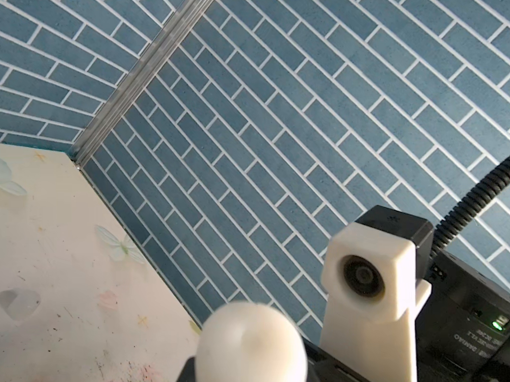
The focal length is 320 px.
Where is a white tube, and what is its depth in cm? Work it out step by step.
Pixel: (251, 359)
Edge pixels: (195, 373), (306, 373)
Size in the image = 306 - 195 = 111 px
Actual size ~ 2.4 cm
Depth = focal length * actual size / size in the image = 320 * 2.4 / 111 = 6.9 cm
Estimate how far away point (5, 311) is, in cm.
37.8
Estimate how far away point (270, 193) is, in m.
0.659
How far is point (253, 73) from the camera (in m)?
0.674
